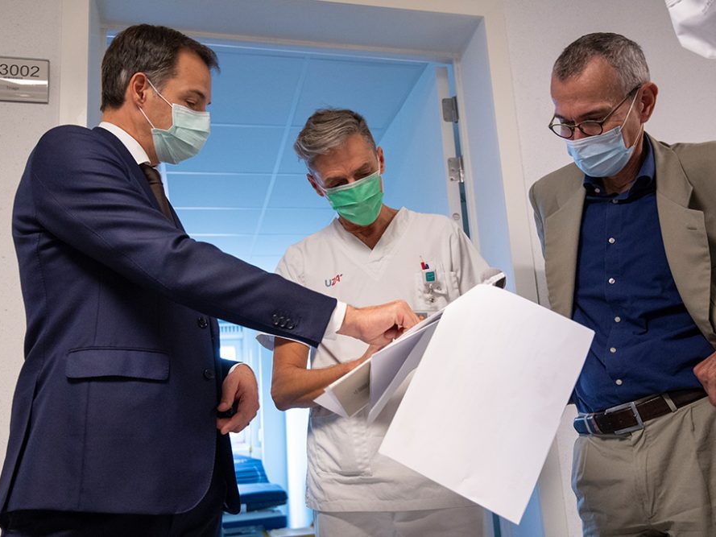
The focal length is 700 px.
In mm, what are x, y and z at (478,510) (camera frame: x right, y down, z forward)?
(258, 518, 1498)

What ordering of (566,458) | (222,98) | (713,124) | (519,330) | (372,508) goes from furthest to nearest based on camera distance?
(222,98) > (713,124) > (566,458) > (372,508) > (519,330)

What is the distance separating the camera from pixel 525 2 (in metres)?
2.43

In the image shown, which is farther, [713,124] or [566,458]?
[713,124]

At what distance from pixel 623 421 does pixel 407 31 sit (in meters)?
1.57

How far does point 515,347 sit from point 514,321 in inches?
1.4

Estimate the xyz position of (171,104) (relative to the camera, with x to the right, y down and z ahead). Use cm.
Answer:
(-37, -32, 139)

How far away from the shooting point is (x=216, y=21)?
230 cm

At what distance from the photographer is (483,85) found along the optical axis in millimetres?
2365

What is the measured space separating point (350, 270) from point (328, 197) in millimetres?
189

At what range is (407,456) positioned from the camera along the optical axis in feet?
3.01

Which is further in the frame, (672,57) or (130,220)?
(672,57)

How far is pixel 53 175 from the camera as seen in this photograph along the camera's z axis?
1.10 m

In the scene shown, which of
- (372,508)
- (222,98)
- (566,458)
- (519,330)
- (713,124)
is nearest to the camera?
(519,330)

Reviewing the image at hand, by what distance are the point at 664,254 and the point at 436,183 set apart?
129cm

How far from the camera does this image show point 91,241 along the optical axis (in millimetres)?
1064

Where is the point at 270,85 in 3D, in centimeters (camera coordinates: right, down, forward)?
(-41, -85, 328)

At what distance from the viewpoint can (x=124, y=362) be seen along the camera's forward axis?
1.06 m

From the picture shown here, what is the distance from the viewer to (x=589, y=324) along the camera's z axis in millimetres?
1485

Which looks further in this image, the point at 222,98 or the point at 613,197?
the point at 222,98

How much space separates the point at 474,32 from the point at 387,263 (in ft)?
3.82

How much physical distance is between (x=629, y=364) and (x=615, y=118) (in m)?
0.52

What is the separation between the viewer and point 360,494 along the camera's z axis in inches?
58.7
